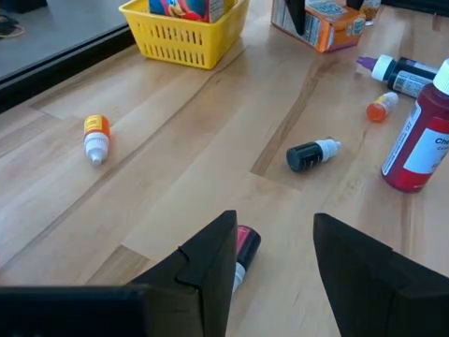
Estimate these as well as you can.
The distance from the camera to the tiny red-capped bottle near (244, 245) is 7.2 inches.
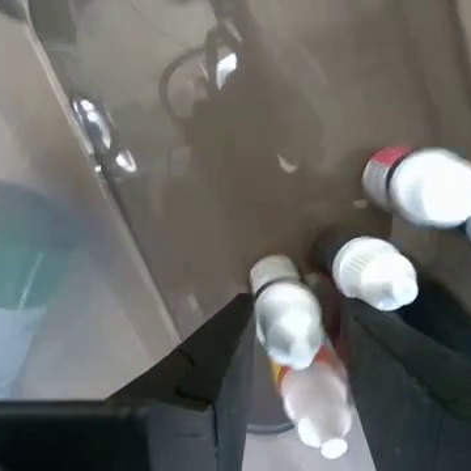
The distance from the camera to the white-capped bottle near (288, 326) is 4.0 inches.
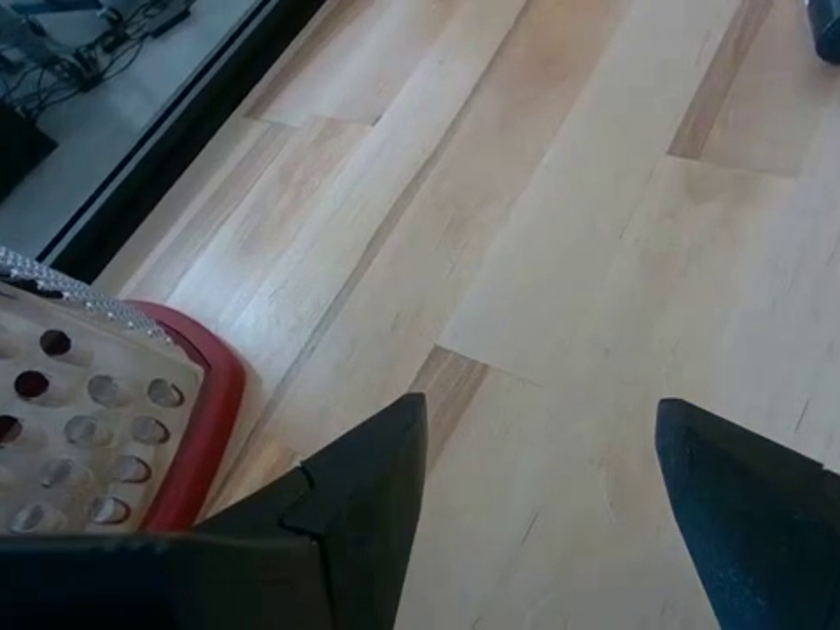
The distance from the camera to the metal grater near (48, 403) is 6.0 inches.
